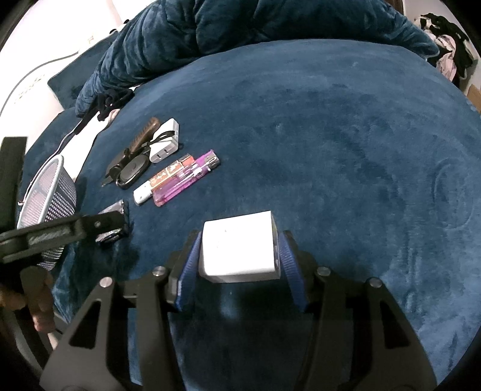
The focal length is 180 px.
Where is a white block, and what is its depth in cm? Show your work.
Position in the image: (239, 247)
Edge pixels: (235, 216), (240, 282)
Size in the image = sqrt((240 - 235)^2 + (282 - 216)^2) = 66 px
Actual size: about 4.0 cm
Distance from the camera = focal length * actual size / size in the image = 180 * 4.0 / 66 = 10.9 cm
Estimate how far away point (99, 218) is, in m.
0.122
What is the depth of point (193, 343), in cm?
9.2
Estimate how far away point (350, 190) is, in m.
0.120
